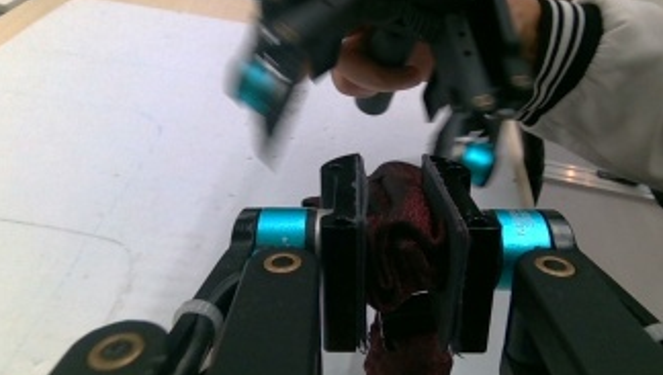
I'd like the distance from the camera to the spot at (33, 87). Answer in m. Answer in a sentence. The range from the camera to the spot at (33, 87) is 0.404 meters.
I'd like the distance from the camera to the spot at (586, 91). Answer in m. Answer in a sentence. The range from the camera to the spot at (586, 91) is 0.290 meters.
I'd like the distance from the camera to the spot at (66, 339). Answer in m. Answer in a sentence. The range from the camera to the spot at (66, 339) is 0.253 meters.
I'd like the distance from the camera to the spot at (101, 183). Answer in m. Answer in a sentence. The range from the camera to the spot at (101, 183) is 0.332 meters.
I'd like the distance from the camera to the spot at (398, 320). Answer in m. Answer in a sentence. The range from the camera to the spot at (398, 320) is 0.097 meters.
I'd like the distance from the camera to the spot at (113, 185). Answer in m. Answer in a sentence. The range from the camera to the spot at (113, 185) is 0.332 meters.
